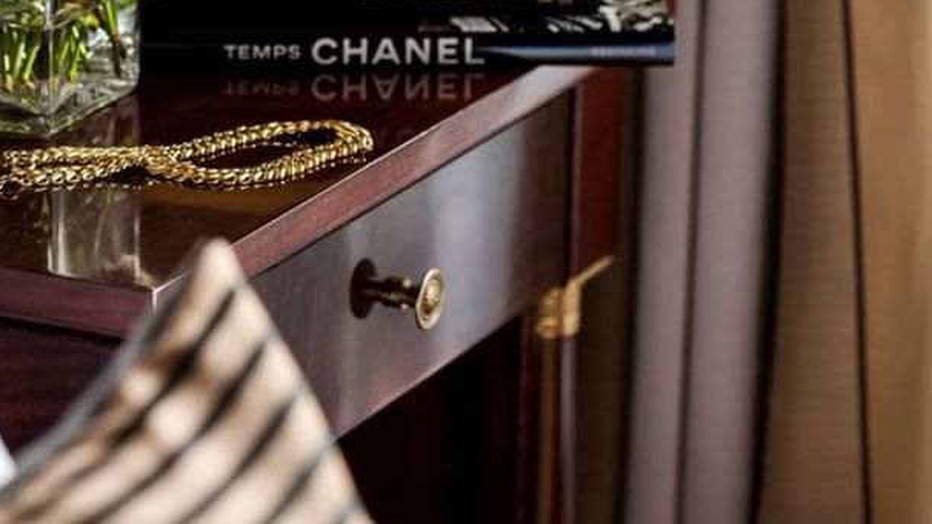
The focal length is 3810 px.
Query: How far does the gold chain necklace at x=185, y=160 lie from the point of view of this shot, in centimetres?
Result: 162
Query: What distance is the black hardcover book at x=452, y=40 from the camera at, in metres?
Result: 1.74
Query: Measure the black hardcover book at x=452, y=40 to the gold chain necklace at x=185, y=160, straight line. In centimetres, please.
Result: 18
